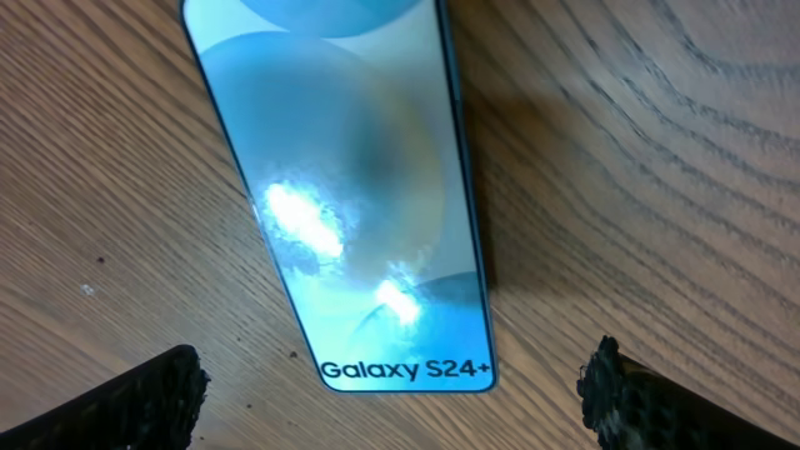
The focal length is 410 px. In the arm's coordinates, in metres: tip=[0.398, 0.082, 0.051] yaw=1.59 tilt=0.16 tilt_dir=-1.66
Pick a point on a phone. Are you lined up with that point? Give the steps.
Phone: pixel (329, 70)
Where the gripper would land: (420, 267)
Offset right in the picture ≈ -0.027 m
Offset up in the picture ≈ 0.063 m
Picture right, in the arm's axes = (cos(yaw), sin(yaw)) = (cos(1.59), sin(1.59)) = (-0.019, 1.000)
Picture up, in the arm's axes = (-sin(yaw), cos(yaw)) = (-1.000, -0.019)
Move = offset right * picture right + offset up * picture up = -0.027 * (-0.019, 1.000) + 0.063 * (-1.000, -0.019) = (-0.062, -0.028) m
New position = tip + move = (0.398, 0.082) + (-0.062, -0.028) = (0.336, 0.054) m
Distance to move = sqrt((-0.062)^2 + (-0.028)^2) = 0.068 m
Lined up (within 0.02 m)? 0.068 >= 0.02, so no
